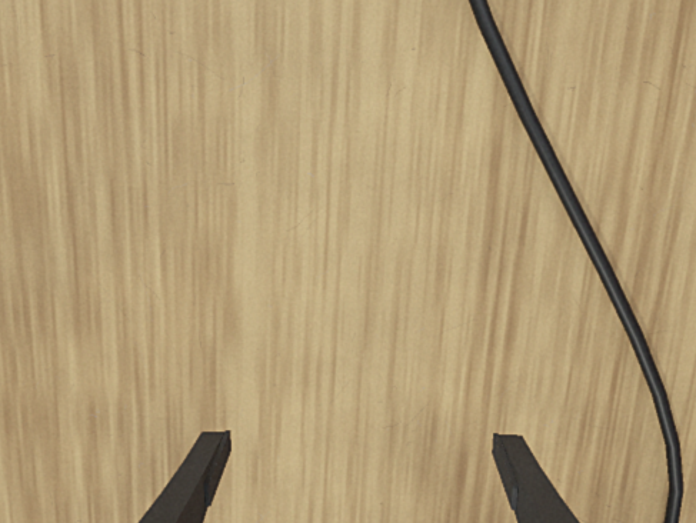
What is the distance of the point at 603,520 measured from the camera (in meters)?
0.296

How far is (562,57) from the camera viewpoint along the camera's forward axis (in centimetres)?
24.4

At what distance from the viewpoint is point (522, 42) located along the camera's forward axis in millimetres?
242

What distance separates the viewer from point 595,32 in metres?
0.242

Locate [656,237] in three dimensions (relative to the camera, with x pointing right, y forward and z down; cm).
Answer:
(12.7, 26.3, -1.0)

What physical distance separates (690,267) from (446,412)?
0.391 ft

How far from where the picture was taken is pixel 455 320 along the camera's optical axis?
10.58 inches

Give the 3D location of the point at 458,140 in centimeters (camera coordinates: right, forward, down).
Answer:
(4.3, 25.0, -4.7)

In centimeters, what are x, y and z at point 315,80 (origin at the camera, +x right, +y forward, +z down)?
(-1.2, 24.3, -6.8)

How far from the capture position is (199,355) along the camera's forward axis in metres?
0.269

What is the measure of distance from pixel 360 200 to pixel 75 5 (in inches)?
4.90

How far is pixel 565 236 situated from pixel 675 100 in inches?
2.63

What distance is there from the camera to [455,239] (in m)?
0.260

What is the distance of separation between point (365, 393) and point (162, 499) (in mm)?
162

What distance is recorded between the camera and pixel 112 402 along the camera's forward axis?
27.2cm

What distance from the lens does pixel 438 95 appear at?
0.806 ft
